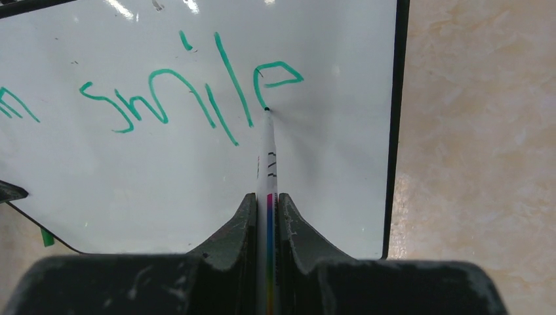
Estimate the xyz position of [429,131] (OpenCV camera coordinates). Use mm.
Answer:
(175, -32, 326)

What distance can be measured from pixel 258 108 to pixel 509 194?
0.30 meters

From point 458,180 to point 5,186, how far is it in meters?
0.50

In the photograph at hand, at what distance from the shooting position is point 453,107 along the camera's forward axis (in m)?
0.32

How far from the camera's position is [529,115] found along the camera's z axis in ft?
1.00

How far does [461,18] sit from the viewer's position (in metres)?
0.32

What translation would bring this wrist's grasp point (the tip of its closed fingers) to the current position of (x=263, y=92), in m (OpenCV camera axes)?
(-0.005, -0.061, 0.024)

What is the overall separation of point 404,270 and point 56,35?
21.6 centimetres

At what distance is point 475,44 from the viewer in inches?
12.40

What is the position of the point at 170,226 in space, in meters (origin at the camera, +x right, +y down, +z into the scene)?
(-0.119, 0.073, 0.312)

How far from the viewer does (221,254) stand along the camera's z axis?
7.1cm

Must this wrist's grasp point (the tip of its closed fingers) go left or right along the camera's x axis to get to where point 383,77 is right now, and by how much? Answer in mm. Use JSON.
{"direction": "right", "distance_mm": 61}

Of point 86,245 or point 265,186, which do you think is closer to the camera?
point 265,186

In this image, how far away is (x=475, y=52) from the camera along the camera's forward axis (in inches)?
12.40

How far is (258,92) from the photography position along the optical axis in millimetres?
173

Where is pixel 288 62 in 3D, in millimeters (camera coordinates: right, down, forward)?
(5, -53, 156)

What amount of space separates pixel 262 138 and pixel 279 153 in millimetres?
40

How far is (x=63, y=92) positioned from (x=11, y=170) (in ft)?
0.52

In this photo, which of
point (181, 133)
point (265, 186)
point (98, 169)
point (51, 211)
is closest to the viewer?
point (265, 186)

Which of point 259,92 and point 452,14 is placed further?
point 452,14

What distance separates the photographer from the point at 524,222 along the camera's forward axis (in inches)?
12.02

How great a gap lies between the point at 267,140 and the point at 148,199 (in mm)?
176

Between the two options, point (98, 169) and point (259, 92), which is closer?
point (259, 92)

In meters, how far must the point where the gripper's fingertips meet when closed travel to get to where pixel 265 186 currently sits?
0.01

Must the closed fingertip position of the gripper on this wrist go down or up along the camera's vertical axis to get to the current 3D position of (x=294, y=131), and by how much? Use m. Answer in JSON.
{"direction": "up", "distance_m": 0.039}

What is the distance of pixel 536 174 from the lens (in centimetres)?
30.3

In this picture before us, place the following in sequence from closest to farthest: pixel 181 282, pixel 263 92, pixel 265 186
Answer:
pixel 181 282, pixel 265 186, pixel 263 92
